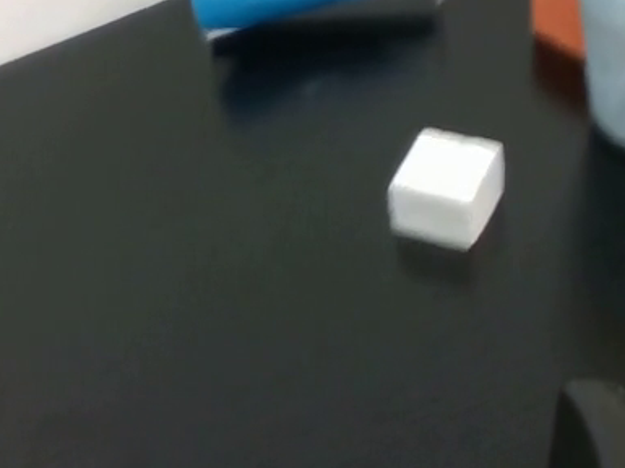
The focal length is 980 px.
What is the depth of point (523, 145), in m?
0.452
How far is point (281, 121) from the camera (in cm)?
50.7
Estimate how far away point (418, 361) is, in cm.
37.9
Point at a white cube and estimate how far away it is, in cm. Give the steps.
Position in the image: (447, 186)
Opposite edges: (434, 242), (456, 135)
Apparent size = √((456 - 434)² + (242 - 135)²) = 109 px
Actual size ≈ 4.6 cm
Depth = focal length · actual size / apparent size = 980 · 4.6 / 109 = 41.4 cm
